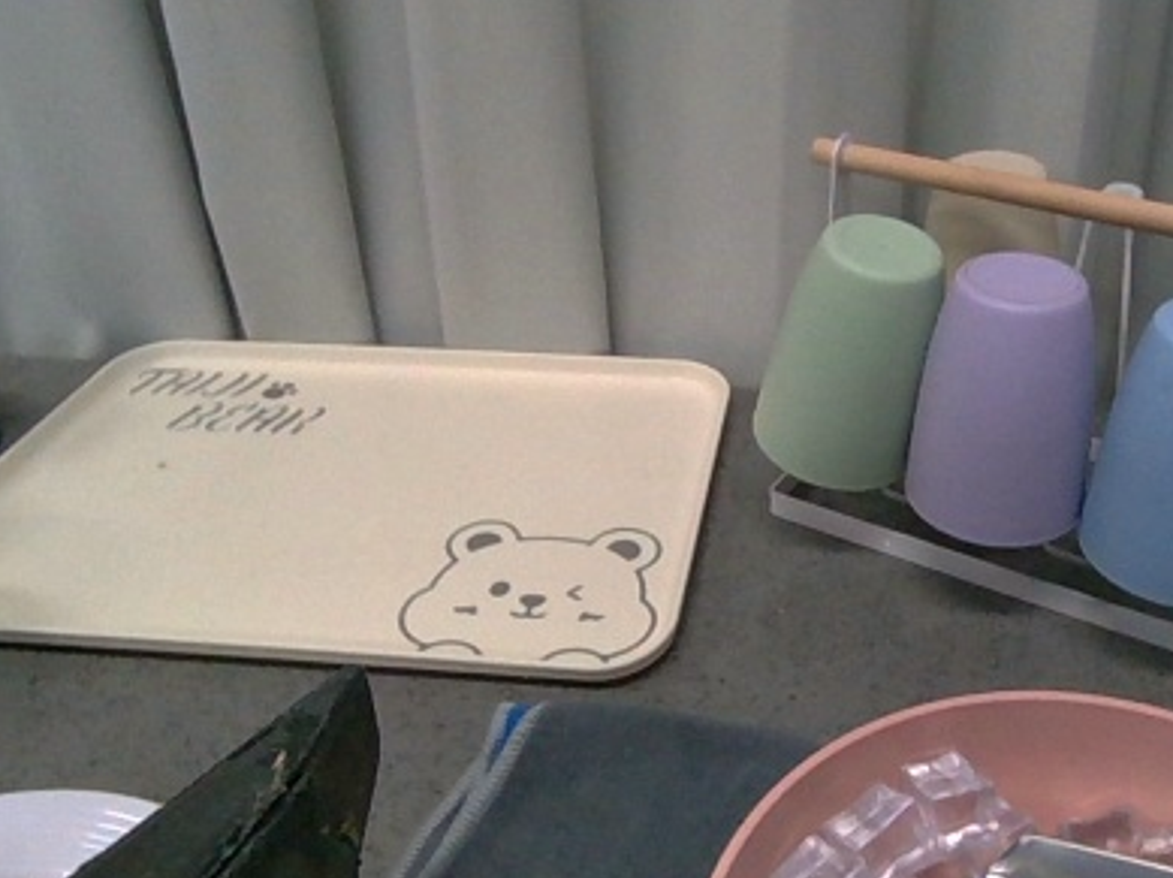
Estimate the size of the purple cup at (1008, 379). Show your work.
True size ≈ 12.1 cm
Opposite edges: (985, 546), (1026, 256)
Apparent size = sqrt((1026 - 985)^2 + (546 - 256)^2) = 293 px
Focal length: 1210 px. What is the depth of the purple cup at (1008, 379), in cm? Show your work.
Depth = focal length * true size / apparent size = 1210 * 12.1 / 293 = 50.0 cm
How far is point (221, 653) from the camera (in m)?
0.523
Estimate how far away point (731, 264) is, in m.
0.693
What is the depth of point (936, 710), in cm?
35.5
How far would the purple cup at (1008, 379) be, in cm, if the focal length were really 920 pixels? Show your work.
Depth = focal length * true size / apparent size = 920 * 12.1 / 293 = 38.0 cm
